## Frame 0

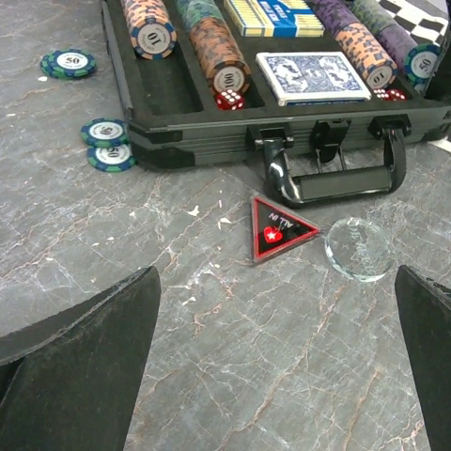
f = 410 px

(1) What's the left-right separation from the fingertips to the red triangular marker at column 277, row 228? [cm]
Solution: left by 0.2 cm
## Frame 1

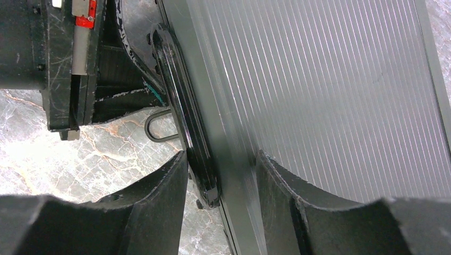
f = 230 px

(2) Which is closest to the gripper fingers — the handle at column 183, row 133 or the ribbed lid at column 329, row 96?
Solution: the handle
